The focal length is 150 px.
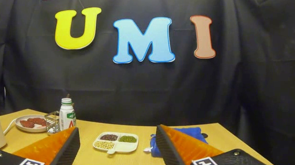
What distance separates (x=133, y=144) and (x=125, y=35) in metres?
0.659

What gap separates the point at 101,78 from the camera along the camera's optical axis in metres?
0.844

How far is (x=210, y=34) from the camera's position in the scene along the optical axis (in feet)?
2.853

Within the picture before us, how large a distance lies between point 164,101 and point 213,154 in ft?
2.574

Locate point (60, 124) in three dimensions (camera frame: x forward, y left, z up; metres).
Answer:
(0.482, 0.309, -0.186)

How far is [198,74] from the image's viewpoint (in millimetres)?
879

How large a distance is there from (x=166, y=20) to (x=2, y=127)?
1.106 metres

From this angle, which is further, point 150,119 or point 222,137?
point 150,119

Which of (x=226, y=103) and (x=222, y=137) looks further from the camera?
(x=226, y=103)

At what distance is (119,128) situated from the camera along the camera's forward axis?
694 mm

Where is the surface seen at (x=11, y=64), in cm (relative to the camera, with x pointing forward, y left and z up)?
(77.3, 95.2, 12.5)

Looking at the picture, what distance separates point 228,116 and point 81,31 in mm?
1145

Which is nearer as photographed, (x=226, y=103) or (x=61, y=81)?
(x=61, y=81)

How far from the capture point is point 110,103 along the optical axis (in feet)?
2.800

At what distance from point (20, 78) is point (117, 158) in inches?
35.51

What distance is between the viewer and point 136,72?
33.70 inches

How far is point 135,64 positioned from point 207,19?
1.884ft

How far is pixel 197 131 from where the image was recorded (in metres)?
0.520

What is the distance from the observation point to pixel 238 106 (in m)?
0.914

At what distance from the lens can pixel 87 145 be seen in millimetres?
510

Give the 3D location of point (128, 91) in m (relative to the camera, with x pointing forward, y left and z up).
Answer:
(0.858, 0.105, -0.055)
